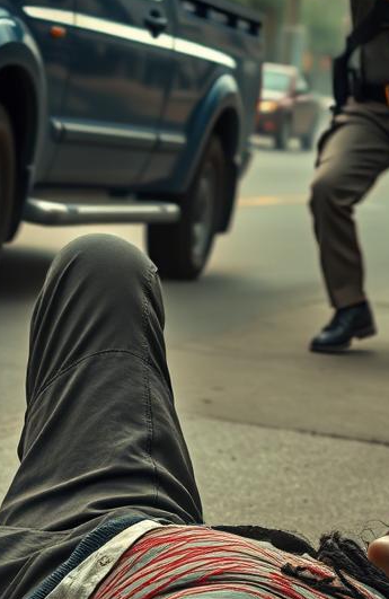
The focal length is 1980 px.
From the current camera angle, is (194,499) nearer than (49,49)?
Yes

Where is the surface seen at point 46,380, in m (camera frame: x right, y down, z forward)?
(-0.25, 0.13, 3.29)

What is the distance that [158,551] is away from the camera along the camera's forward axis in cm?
282

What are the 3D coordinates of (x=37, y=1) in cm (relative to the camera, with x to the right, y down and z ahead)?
(-63, -119, 802)

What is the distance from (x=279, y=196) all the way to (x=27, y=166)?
37.0 ft

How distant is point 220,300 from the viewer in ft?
31.8

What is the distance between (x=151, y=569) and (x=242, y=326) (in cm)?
589

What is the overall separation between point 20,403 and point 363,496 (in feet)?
4.32

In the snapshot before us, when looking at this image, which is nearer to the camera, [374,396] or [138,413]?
[138,413]

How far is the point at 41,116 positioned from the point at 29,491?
16.8 ft

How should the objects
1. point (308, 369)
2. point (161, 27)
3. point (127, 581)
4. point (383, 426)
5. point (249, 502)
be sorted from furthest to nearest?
point (161, 27) > point (308, 369) > point (383, 426) > point (249, 502) > point (127, 581)

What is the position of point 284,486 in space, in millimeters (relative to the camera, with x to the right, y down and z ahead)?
(238, 493, 5222)

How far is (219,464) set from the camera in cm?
547

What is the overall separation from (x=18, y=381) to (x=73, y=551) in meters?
3.51

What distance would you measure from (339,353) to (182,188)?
2.22 meters

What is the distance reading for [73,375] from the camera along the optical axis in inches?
127

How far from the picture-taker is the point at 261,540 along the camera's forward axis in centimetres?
309

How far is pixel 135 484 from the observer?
3.11m

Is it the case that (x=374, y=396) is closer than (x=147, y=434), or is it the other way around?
(x=147, y=434)

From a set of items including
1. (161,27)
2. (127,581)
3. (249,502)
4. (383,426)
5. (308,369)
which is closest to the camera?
(127,581)

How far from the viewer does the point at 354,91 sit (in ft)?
27.4

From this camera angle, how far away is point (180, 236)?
10204 millimetres

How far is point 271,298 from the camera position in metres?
10.00
